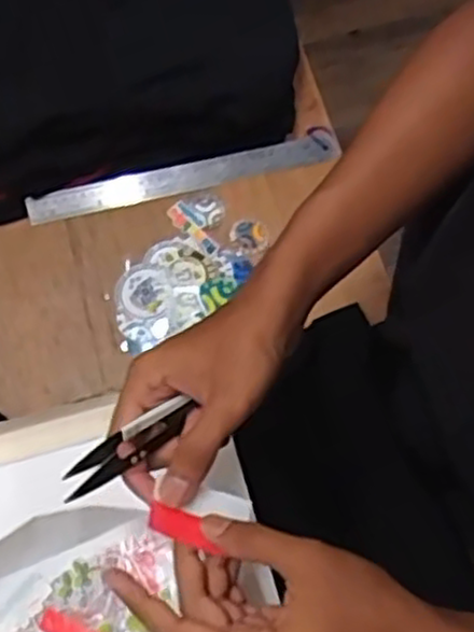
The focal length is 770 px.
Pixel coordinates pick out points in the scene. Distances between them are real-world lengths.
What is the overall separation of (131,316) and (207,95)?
229 millimetres

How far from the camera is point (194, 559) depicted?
1.377ft

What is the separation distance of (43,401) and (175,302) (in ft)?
0.534

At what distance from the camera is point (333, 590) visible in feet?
1.269

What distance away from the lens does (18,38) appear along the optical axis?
3.283 ft

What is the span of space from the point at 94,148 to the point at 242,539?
19.13 inches

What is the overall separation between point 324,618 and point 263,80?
0.554 meters

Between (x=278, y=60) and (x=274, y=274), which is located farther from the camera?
(x=278, y=60)

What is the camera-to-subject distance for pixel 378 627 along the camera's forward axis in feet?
1.236

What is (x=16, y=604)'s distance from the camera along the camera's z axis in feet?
1.788

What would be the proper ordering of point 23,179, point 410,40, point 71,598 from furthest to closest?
point 410,40 → point 23,179 → point 71,598

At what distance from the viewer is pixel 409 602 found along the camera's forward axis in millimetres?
386

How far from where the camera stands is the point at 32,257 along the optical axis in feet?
2.674

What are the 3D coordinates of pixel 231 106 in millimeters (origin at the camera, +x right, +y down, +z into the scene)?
(-5, -206, 762)

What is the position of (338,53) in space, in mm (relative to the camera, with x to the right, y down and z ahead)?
(234, -600, 1768)

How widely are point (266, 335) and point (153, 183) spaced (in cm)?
41.8

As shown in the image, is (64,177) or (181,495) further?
(64,177)

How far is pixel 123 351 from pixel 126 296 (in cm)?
5.6

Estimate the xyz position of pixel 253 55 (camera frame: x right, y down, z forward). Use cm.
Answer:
(1.8, -26.5, 79.0)

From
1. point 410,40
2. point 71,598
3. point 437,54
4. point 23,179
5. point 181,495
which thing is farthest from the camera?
point 410,40

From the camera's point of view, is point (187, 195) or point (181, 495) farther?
point (187, 195)

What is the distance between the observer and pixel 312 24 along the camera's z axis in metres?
1.774

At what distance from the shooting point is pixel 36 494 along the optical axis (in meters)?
0.576
